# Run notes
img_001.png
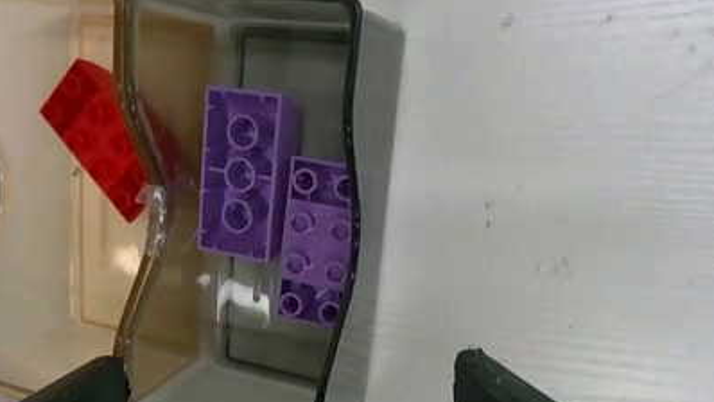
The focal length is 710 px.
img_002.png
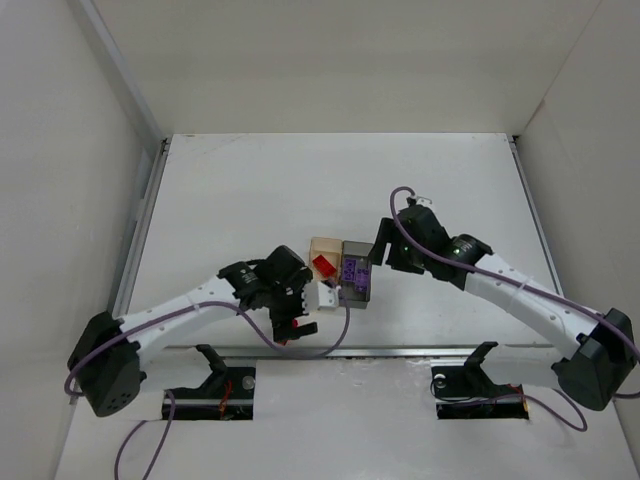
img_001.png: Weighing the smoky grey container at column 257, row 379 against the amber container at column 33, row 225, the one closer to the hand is the smoky grey container.
